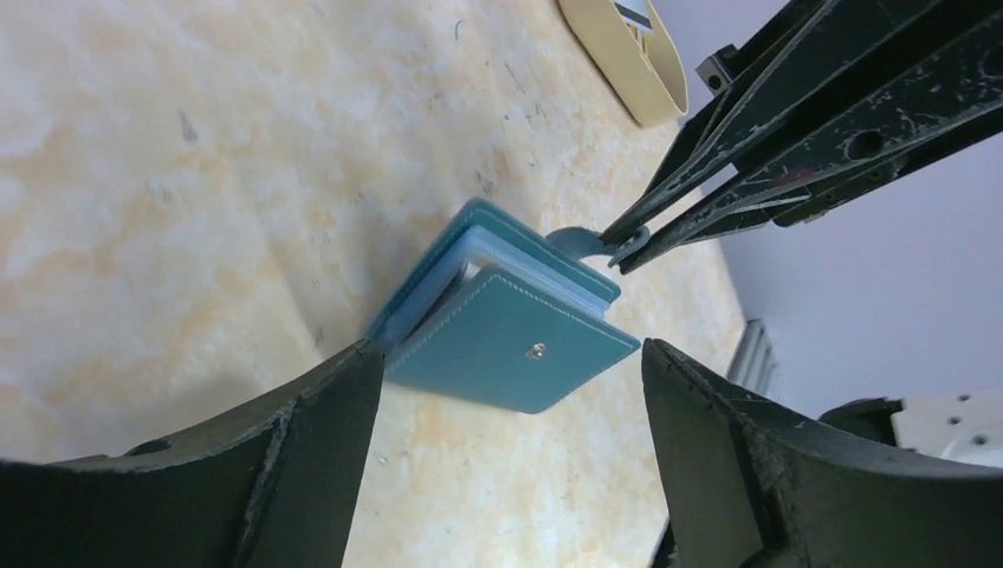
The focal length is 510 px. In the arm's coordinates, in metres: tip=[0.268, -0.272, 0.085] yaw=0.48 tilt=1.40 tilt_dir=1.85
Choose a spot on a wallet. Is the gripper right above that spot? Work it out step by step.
Wallet: pixel (492, 331)
Going straight down, the gripper lands at: (358, 389)
Gap right in the image: about 0.024 m
Gap up in the image: about 0.019 m
Image right, in the arm's axes = (cos(yaw), sin(yaw)) = (cos(0.48), sin(0.48)) = (0.887, 0.462)
Image up, in the arm's axes = (-sin(yaw), cos(yaw)) = (-0.462, 0.887)
Move = gap right * image right + gap up * image up = 0.024 * (0.887, 0.462) + 0.019 * (-0.462, 0.887) = (0.013, 0.028) m
Target = tip + move = (0.268, -0.272) + (0.013, 0.028) = (0.281, -0.244) m
Length of the move = sqrt(0.013^2 + 0.028^2) = 0.031 m
Lined up (within 0.02 m)? 0.031 >= 0.02, so no
